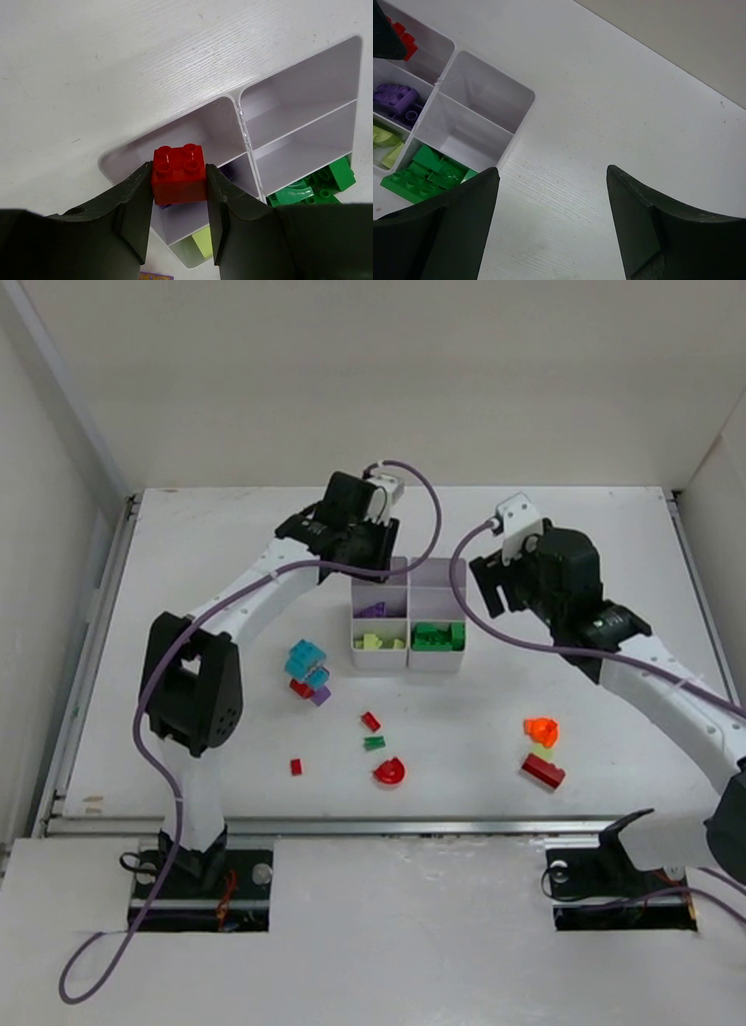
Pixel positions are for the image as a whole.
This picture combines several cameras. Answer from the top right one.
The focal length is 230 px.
### How far is the tray seen at (437, 88) from where the fingertips are?
It measures 0.170 meters.

